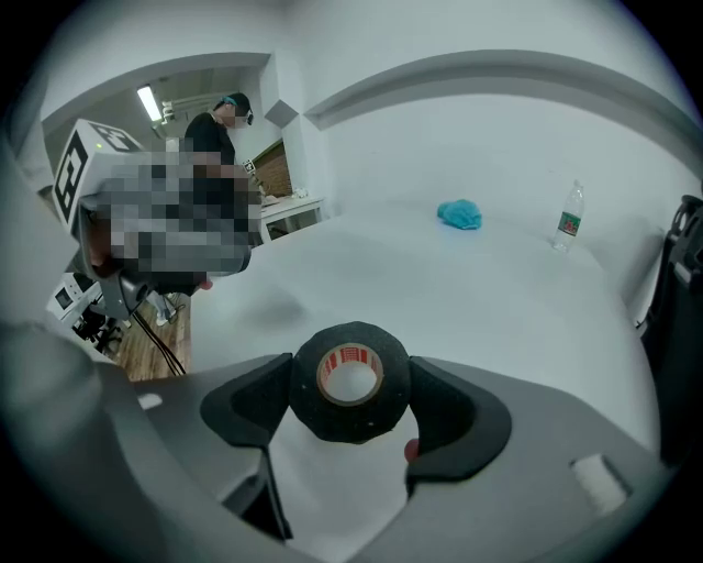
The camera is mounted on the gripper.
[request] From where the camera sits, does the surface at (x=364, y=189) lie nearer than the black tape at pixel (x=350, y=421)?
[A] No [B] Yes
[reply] [A] No
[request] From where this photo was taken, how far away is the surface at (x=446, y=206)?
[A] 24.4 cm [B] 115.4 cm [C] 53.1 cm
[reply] [C] 53.1 cm
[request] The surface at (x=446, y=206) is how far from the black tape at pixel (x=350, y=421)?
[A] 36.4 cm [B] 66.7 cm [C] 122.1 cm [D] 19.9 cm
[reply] [B] 66.7 cm
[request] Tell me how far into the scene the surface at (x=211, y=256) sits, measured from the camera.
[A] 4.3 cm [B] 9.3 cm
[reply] [B] 9.3 cm
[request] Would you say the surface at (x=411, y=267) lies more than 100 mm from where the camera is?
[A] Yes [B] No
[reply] [A] Yes
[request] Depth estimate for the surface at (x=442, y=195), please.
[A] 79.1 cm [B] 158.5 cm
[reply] [A] 79.1 cm
